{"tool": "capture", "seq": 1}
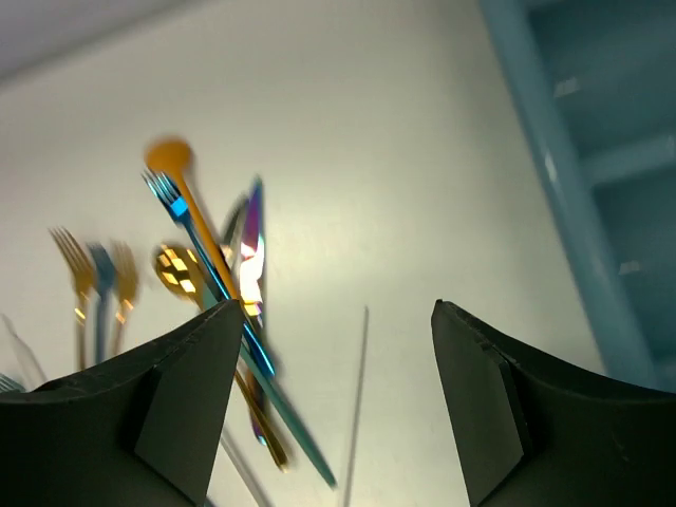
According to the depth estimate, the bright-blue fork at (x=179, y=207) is 35.9 cm from the camera.
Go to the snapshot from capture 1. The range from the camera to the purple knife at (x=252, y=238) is 34.6 cm.
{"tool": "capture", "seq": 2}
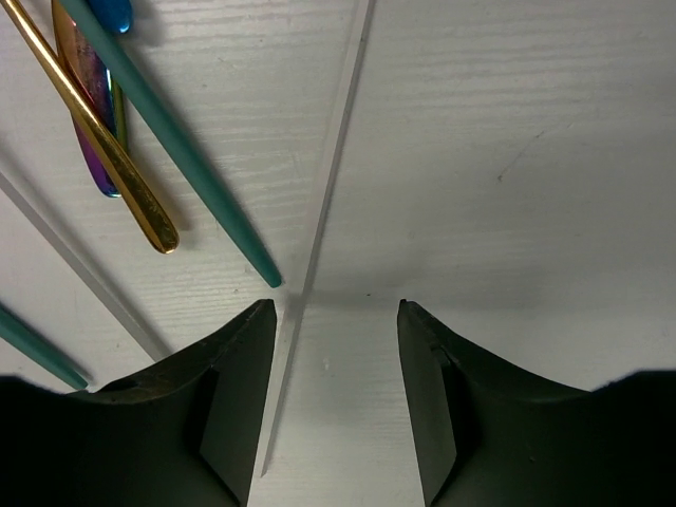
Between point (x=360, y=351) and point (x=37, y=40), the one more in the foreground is point (x=37, y=40).
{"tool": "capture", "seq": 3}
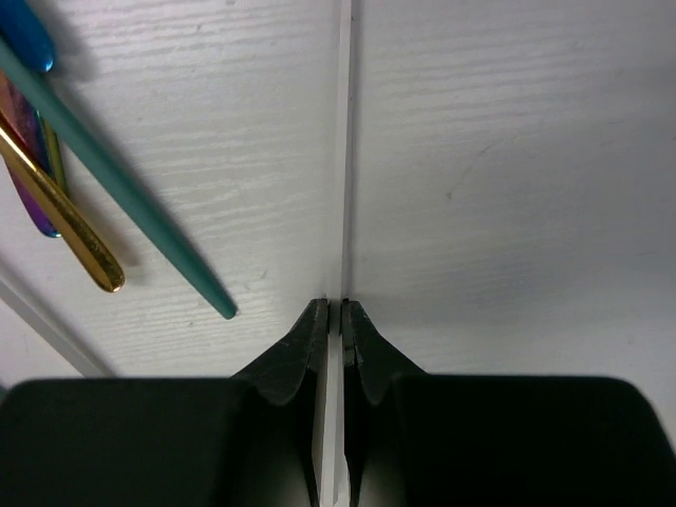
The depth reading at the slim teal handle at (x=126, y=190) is 13.5 cm.
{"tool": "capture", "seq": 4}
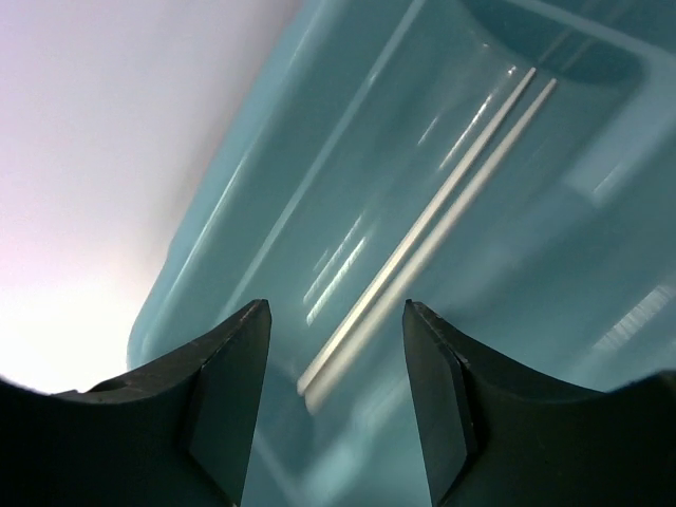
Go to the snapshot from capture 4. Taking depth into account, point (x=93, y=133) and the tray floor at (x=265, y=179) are 9.1 cm apart.
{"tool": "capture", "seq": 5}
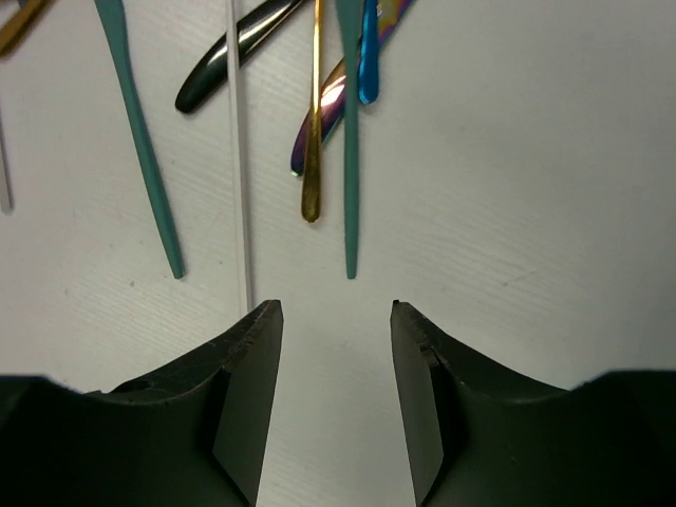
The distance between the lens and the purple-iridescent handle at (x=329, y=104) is 22.1 cm.
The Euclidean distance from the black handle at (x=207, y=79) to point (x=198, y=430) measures 20.3 cm.
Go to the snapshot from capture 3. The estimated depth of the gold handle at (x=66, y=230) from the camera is 13.6 cm.
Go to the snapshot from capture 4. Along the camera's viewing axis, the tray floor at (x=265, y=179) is 21.3 cm out.
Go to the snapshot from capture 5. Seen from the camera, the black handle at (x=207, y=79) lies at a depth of 22.1 cm.
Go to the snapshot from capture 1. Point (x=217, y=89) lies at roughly 36.8 cm from the camera.
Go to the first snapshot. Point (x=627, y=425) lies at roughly 4.7 cm from the camera.
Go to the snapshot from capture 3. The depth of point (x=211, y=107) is 13.2 cm.
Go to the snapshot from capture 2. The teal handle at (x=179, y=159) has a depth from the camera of 13.9 cm.
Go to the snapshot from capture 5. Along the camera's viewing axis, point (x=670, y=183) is 22.9 cm out.
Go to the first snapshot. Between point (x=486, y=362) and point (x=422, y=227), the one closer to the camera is point (x=486, y=362).
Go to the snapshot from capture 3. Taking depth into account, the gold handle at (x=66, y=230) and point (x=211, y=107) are 6.3 cm apart.
